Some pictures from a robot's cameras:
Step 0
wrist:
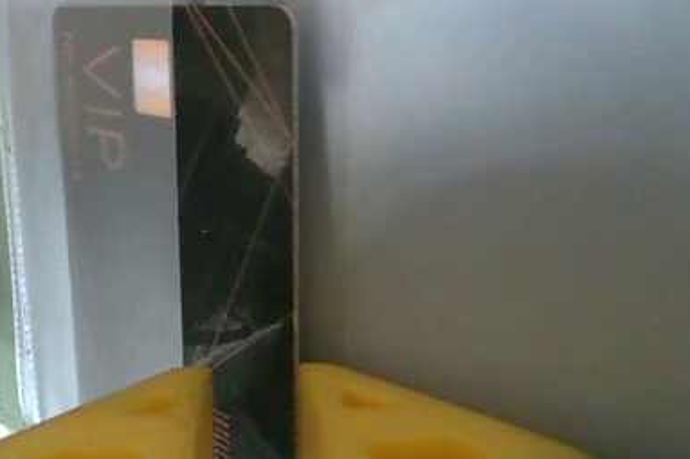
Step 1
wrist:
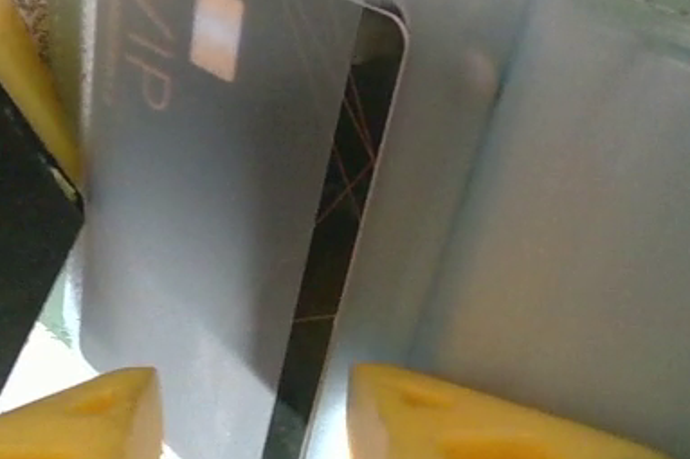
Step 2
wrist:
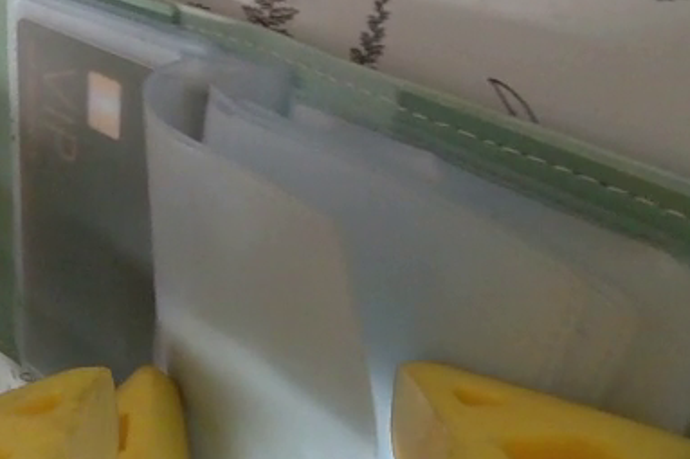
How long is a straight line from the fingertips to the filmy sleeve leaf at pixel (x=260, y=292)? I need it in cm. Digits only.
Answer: 1.5
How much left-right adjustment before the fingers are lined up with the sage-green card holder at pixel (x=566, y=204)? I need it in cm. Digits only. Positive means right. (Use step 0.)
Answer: 3.2
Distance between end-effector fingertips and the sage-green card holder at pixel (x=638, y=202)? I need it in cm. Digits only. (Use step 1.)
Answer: 5.3
